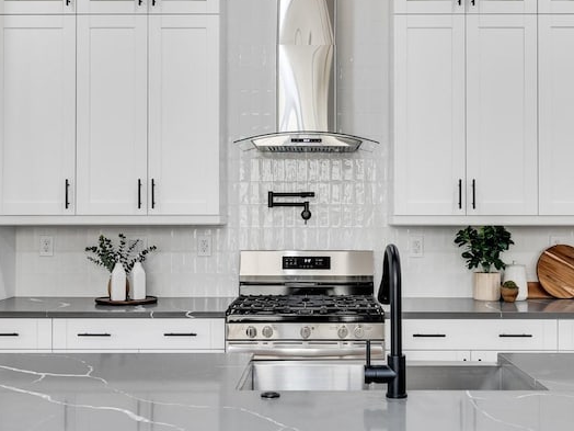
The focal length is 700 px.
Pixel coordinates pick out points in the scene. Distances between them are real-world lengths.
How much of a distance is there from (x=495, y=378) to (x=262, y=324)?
1414mm

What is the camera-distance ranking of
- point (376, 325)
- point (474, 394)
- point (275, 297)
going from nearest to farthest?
point (474, 394), point (376, 325), point (275, 297)

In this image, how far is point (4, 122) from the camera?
367cm

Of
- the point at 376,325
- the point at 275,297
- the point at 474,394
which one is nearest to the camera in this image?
the point at 474,394

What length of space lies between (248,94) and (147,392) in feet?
8.52

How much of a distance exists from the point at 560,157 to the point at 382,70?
3.52ft

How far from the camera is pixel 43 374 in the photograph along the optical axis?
176cm

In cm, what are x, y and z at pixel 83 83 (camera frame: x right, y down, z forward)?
(-106, -68, 365)

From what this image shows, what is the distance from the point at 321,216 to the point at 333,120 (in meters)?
0.60

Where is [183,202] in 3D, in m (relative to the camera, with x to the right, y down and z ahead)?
(-0.54, -0.07, 3.64)

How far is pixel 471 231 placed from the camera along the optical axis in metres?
3.75

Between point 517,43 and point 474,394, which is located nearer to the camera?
point 474,394

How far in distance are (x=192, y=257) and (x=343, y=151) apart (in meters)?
1.05

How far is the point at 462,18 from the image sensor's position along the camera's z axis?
3.60 metres

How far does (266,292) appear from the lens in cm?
389

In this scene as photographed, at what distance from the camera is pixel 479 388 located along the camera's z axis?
6.53 feet

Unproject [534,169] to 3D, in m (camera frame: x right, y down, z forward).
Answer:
(1.28, -0.24, 3.57)

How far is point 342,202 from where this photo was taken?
3.94 meters

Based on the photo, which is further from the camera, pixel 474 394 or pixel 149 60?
pixel 149 60

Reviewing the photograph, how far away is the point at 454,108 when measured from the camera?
359 centimetres

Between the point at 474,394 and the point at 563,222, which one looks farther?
the point at 563,222

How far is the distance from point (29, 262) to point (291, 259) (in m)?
1.51

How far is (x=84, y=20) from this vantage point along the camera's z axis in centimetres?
365
